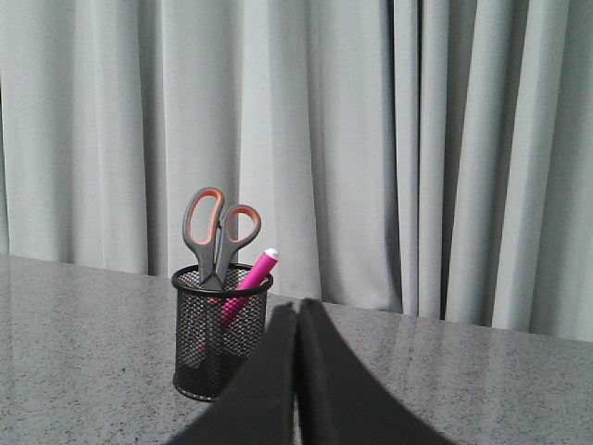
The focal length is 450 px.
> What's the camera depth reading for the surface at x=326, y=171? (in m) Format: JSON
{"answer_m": 0.665}
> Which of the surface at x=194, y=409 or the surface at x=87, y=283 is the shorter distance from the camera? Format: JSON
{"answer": "surface at x=194, y=409"}
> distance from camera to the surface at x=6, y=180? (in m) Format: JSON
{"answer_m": 0.775}
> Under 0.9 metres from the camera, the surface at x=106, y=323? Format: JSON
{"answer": true}
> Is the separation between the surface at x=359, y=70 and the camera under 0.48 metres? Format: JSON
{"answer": false}
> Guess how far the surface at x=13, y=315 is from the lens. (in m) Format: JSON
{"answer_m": 0.536}
